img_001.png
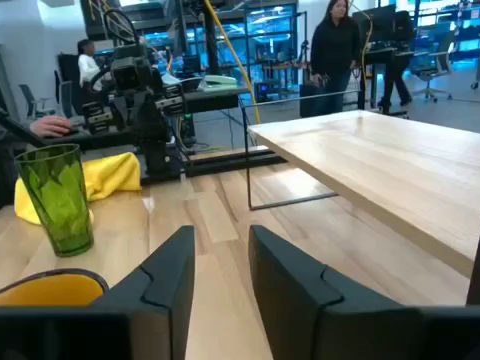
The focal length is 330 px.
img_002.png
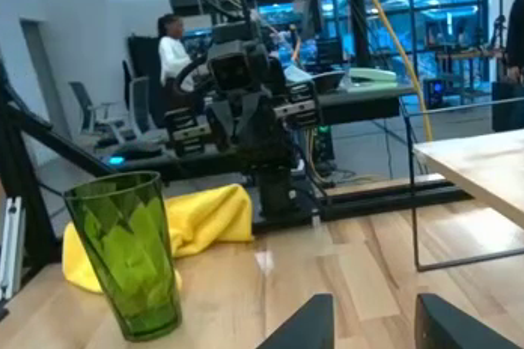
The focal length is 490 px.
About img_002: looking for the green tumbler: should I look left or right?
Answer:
left
